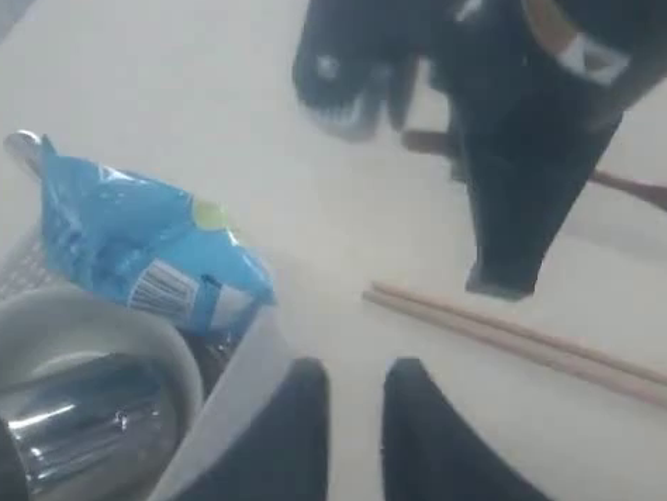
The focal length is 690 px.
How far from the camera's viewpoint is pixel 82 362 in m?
0.367

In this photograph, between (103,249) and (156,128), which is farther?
(156,128)

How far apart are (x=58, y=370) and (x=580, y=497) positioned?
275 mm

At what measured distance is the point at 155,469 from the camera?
1.130 ft

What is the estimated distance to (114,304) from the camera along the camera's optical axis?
14.20 inches

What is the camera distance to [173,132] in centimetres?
52.5

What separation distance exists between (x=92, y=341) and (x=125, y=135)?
213 millimetres

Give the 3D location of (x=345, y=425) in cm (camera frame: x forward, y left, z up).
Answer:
(40.6, -0.7, -10.2)

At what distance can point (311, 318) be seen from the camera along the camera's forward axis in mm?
439

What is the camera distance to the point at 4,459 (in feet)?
1.082

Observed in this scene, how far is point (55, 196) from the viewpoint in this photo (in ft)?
0.991

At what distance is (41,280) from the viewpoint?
1.249ft

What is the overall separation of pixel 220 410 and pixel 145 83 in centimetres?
30.7

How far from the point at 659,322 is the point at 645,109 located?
6.13 inches

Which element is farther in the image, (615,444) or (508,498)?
(615,444)

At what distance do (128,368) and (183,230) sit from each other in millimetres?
85

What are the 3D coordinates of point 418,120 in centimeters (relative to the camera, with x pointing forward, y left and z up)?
(49.4, -6.1, 9.4)

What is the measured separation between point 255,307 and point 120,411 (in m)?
0.081

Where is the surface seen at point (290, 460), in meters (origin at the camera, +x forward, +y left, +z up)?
(0.082, 0.005, -0.025)

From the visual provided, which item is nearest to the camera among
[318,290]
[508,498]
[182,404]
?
[508,498]

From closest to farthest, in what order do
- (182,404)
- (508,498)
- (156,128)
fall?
(508,498) → (182,404) → (156,128)

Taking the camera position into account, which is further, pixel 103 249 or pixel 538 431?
pixel 538 431

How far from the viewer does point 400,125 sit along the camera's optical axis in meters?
0.495
